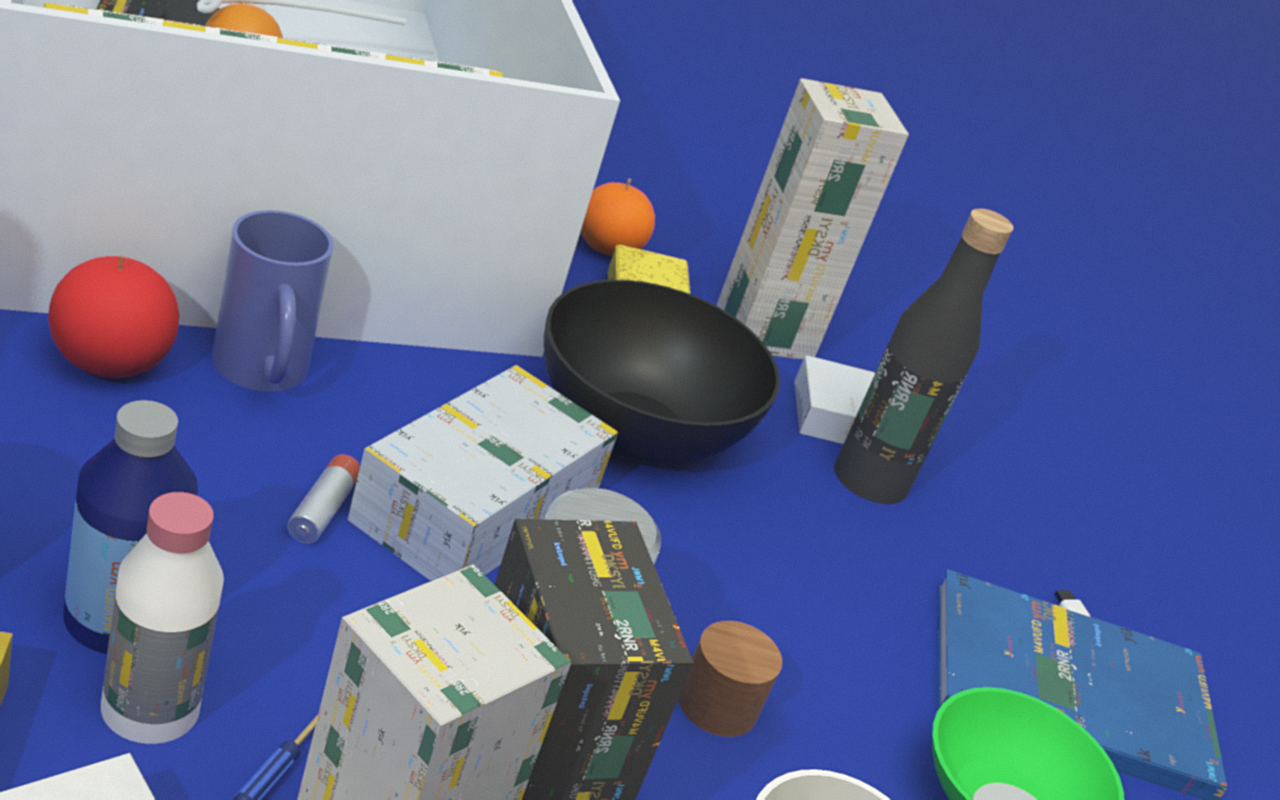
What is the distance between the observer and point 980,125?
1868mm

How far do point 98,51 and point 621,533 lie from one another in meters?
0.469

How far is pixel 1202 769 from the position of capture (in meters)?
1.040

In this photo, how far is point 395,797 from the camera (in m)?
0.687

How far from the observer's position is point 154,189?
1069 mm

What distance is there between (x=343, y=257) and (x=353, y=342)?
0.073m

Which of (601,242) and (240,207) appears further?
(601,242)

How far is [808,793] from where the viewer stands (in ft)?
2.673

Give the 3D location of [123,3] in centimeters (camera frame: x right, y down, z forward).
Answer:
(-46.9, -36.0, 147.0)

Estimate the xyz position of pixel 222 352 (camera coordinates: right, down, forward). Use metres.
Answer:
(-0.283, -0.032, 1.099)

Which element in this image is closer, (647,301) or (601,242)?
(647,301)

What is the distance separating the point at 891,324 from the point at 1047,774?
0.521 metres

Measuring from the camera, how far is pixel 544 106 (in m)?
1.101

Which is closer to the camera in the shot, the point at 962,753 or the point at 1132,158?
the point at 962,753

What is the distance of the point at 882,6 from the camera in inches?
82.88

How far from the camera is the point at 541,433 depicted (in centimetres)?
105.4

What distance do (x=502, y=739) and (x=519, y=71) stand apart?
0.751 metres
